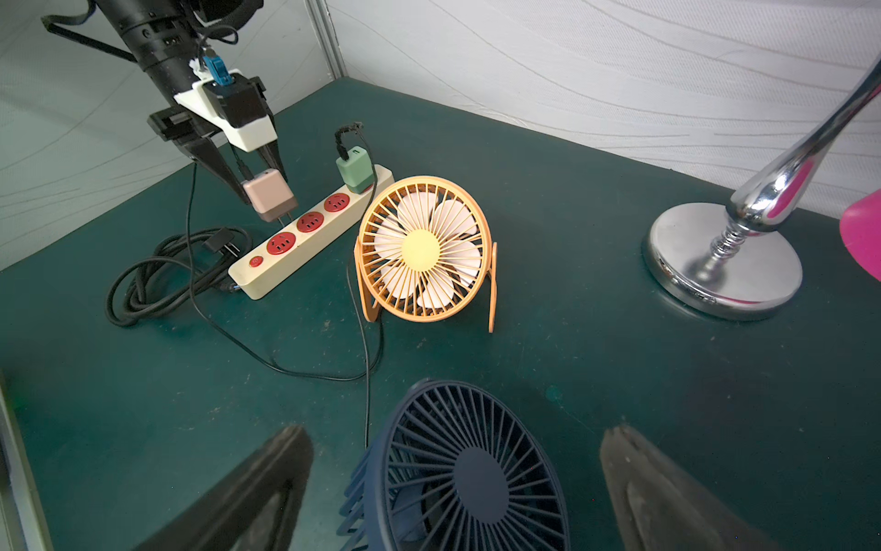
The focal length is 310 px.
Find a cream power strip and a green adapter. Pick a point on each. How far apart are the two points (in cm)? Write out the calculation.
Cream power strip: pixel (286, 251), depth: about 40.3 cm
Green adapter: pixel (356, 169), depth: about 43.7 cm
Gap across the image: about 13.7 cm
Depth gap = 43.7 - 40.3 = 3.4 cm
Straight-line distance = sqrt(gap across the image^2 + depth gap^2) = sqrt(13.7^2 + 3.4^2) = 14.1 cm
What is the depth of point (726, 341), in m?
0.315
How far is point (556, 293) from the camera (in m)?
0.367
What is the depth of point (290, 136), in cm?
65.7
